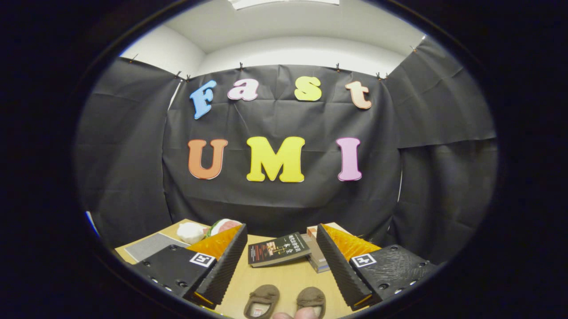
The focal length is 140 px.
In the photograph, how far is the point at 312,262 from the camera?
430mm

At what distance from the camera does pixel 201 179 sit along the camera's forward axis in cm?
85.8

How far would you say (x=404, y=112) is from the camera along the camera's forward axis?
712 millimetres

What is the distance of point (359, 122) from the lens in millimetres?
869

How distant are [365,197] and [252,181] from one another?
0.750 metres

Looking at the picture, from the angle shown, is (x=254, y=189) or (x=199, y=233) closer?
(x=199, y=233)

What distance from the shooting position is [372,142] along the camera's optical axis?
0.850 metres

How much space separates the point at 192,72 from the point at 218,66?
37.3 cm

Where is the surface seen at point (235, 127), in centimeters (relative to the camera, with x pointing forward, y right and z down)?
(89.3, -35.1, -26.5)

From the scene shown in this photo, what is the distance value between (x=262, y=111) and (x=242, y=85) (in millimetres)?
350

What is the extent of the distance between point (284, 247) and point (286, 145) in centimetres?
64.7

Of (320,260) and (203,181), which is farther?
(203,181)

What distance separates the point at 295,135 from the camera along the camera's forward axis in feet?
2.866

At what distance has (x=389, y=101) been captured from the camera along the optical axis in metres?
0.832

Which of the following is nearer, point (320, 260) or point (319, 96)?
point (320, 260)

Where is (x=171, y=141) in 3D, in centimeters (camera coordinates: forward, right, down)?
(87.4, -95.9, -18.6)

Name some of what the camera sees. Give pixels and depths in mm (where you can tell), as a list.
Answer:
- dark book [278, 249]: 488 mm
- grey mat [148, 246]
- tabletop [284, 277]

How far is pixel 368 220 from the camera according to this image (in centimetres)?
80.8
